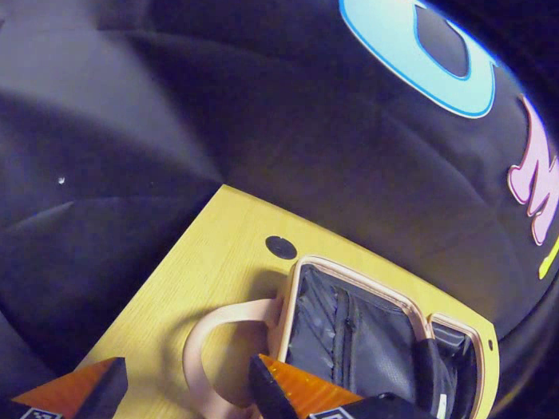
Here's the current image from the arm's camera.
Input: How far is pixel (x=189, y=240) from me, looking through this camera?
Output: 13.3 in
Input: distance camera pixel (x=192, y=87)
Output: 13.4 in
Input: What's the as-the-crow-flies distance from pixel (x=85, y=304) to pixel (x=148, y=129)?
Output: 14.0 in
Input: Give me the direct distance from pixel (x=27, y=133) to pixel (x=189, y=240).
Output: 11.4 in
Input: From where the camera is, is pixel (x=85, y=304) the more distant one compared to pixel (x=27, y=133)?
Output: Yes
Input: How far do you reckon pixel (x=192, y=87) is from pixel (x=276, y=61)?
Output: 5.4 in
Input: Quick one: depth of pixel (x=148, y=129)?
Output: 13.4 in
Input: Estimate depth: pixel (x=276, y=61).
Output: 11.7 in
